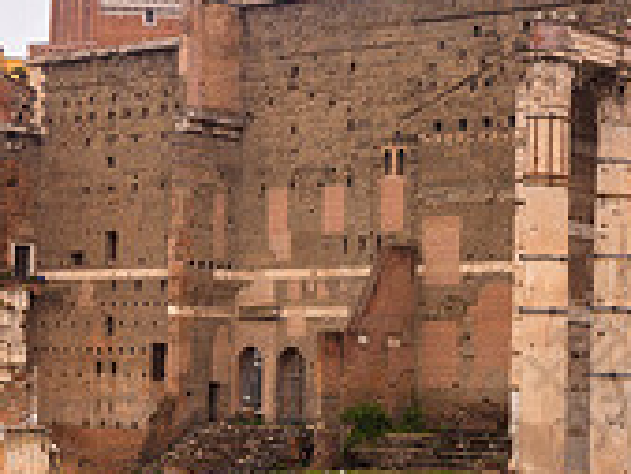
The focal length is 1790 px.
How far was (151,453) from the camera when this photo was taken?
151ft

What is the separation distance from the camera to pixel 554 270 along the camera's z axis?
2797cm

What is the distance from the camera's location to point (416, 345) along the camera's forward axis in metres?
41.8

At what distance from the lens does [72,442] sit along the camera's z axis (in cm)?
4884

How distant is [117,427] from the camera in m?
47.7

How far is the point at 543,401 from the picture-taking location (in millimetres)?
27912

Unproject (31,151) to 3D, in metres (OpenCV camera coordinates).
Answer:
(-7.61, -2.31, 51.56)

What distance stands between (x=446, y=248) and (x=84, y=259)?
12303 millimetres

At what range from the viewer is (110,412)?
1890 inches

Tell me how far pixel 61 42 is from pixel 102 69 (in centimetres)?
2131

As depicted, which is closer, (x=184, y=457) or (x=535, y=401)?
(x=535, y=401)

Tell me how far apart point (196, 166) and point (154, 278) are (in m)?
3.35

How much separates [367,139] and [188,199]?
17.3 feet

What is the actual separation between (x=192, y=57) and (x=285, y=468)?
11.0 meters

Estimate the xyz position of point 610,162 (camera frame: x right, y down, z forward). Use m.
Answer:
(4.74, -1.23, 28.78)

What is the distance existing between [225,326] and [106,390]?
3.90 metres

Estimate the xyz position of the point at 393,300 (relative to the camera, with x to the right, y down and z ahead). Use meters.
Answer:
(1.82, 1.47, 41.81)

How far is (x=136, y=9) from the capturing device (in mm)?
68790

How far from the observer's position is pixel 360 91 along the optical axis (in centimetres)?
4365
